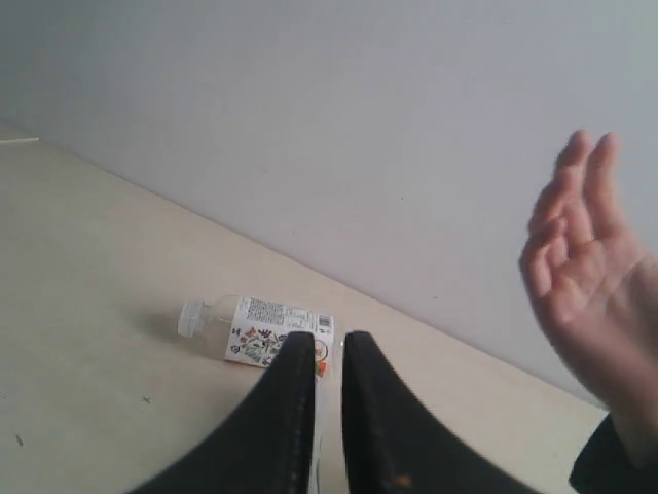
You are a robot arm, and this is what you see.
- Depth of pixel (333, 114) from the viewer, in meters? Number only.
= 0.731
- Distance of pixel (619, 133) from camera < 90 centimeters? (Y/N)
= Y
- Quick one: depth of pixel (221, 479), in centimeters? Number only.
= 6.3
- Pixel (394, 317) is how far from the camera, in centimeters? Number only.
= 73.6
